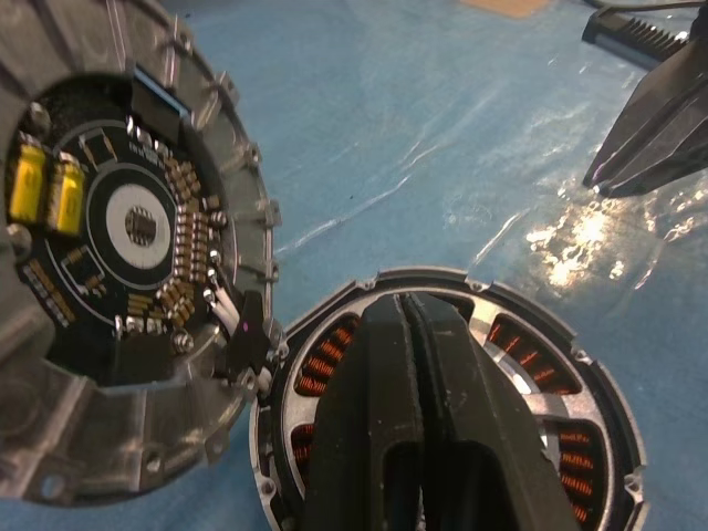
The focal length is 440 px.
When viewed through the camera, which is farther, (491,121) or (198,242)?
(491,121)

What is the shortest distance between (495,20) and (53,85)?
0.474m

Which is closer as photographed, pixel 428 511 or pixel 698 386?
pixel 428 511

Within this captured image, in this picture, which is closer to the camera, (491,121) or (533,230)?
(533,230)

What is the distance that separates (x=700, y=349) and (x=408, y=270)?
13.6 centimetres

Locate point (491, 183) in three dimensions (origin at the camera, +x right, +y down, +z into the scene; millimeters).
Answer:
(78, -48, 246)

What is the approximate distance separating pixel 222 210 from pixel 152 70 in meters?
0.033

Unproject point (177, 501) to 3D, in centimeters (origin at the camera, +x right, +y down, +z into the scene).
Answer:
(-5.1, 6.7, 12.5)

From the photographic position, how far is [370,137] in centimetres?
26.7

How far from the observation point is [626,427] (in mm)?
106

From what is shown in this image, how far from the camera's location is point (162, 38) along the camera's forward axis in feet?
0.278

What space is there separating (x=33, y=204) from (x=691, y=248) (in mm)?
271

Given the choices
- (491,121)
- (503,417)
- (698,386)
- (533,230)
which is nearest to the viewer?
(503,417)

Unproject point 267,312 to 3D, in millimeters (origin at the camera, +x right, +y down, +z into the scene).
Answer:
(-22, 11, 112)

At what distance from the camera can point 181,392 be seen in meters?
0.083

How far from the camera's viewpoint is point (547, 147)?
0.901ft

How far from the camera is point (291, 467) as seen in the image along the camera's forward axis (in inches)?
3.91

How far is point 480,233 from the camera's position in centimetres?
21.6

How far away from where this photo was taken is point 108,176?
78 mm

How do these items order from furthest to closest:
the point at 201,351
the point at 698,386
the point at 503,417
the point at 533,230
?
the point at 533,230
the point at 698,386
the point at 201,351
the point at 503,417

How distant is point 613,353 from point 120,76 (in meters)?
0.187

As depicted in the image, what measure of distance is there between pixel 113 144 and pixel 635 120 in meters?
0.137

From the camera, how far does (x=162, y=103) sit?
8.7 cm
